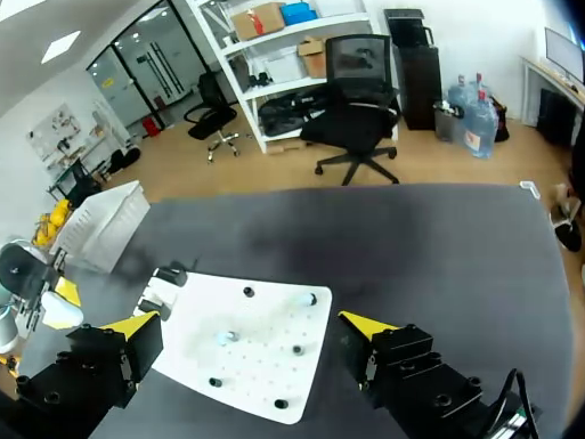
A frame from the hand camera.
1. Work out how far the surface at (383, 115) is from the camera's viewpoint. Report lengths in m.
1.130 meters
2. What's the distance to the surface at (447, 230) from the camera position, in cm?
28.0 centimeters
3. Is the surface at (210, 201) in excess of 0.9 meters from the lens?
no
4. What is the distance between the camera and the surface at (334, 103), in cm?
154.4 centimeters
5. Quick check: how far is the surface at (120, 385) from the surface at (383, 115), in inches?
53.2 inches
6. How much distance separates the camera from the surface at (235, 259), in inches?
13.6 inches
